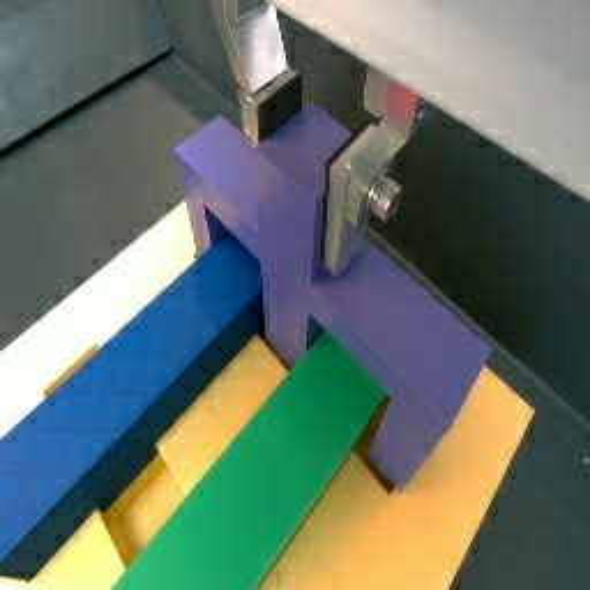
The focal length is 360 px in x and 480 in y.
point (51,28) depth value ... 0.375 m
nearer item, point (296,120) vs point (208,305) ... point (296,120)
depth reading for point (139,561) ... 0.138 m
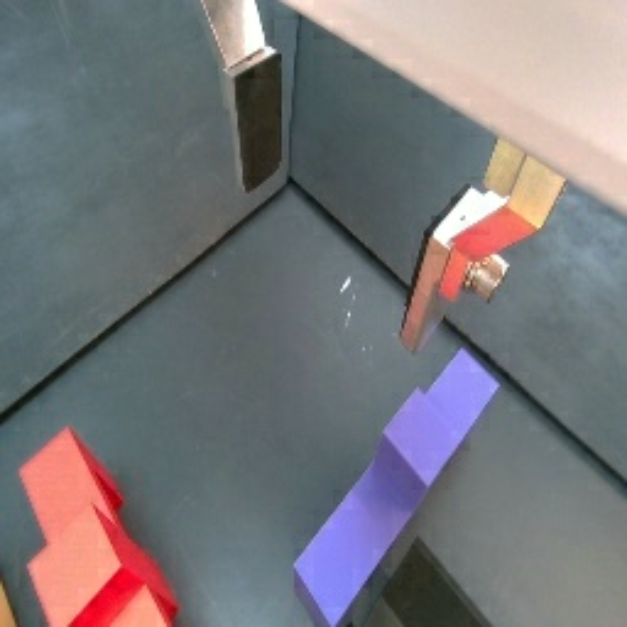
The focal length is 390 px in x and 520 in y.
point (189,251) depth value ... 0.386 m
nearer item, point (72,302) vs point (133,608) ... point (133,608)
depth reading for point (45,483) ... 0.221 m
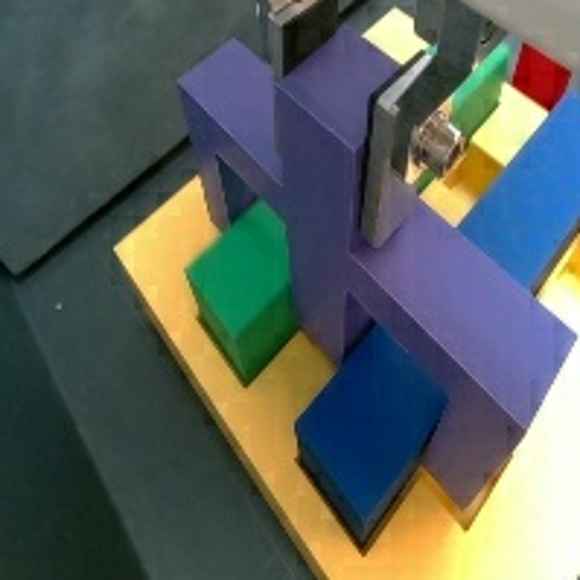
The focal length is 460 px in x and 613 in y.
point (48,552) depth value ... 0.182 m
depth reading for point (444,377) ... 0.136 m
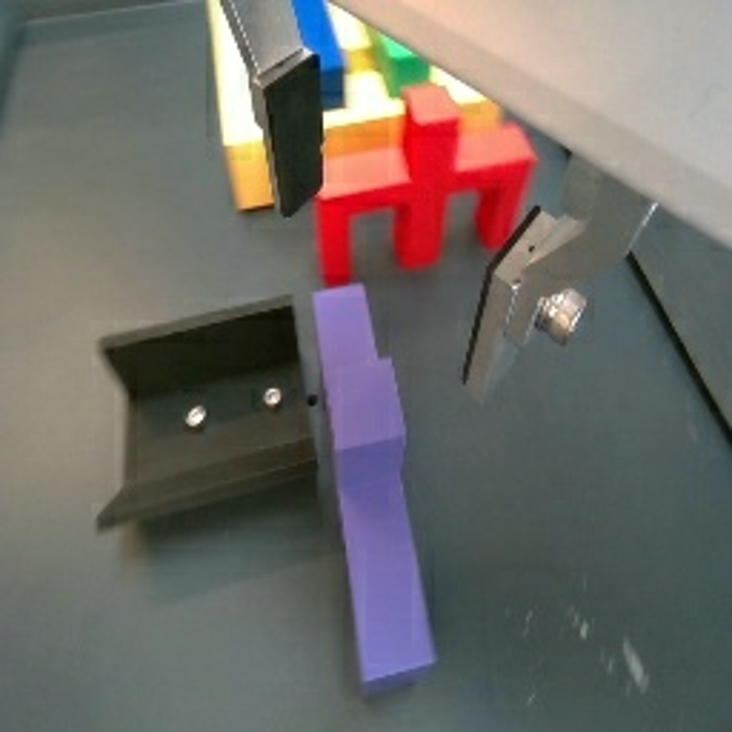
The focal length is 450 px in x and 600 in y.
point (175,121) depth value ... 0.436 m
depth reading for point (92,498) ... 0.278 m
